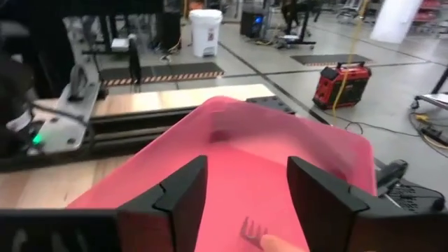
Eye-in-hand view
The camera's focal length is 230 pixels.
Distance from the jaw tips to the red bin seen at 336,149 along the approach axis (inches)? 4.8 in
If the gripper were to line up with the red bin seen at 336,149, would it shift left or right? Right
